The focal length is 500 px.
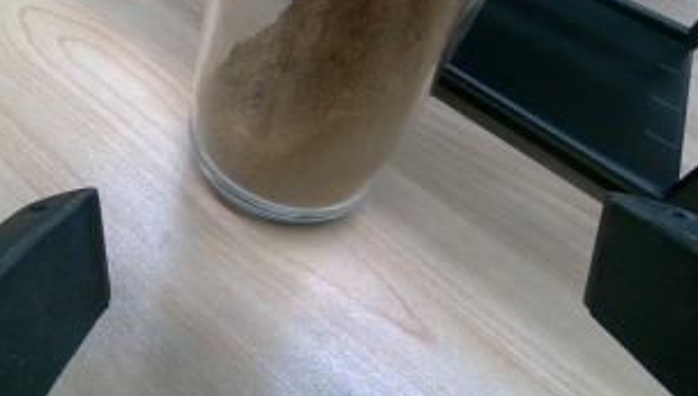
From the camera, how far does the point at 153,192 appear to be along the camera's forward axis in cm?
10.2

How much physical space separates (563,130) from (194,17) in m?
0.12

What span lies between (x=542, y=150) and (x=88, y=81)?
5.21 inches

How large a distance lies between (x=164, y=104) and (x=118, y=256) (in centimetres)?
4.5

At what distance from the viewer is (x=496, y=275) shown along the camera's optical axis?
0.394 feet

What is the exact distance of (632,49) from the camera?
0.22m

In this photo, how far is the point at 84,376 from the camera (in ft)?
0.25

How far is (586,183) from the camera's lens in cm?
15.7

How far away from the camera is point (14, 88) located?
10.7 cm

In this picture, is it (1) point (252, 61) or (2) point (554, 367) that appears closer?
(1) point (252, 61)

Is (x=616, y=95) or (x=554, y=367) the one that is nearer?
(x=554, y=367)

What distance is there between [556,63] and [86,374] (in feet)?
0.58

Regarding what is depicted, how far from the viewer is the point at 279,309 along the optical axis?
0.311 feet

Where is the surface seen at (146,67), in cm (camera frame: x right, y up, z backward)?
(-5.4, 3.4, -12.6)

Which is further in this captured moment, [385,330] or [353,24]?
[385,330]

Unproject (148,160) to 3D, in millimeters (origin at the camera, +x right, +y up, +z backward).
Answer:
(-44, 8, -107)

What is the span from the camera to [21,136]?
99mm

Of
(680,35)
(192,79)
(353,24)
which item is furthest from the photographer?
(680,35)

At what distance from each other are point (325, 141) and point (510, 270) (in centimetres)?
6.0

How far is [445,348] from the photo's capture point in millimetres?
102

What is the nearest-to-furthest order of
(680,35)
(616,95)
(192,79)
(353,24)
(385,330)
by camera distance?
1. (353,24)
2. (385,330)
3. (192,79)
4. (616,95)
5. (680,35)

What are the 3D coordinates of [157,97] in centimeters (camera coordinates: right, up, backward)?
(-4.8, 2.5, -12.1)

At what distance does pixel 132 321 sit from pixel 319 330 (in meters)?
0.03
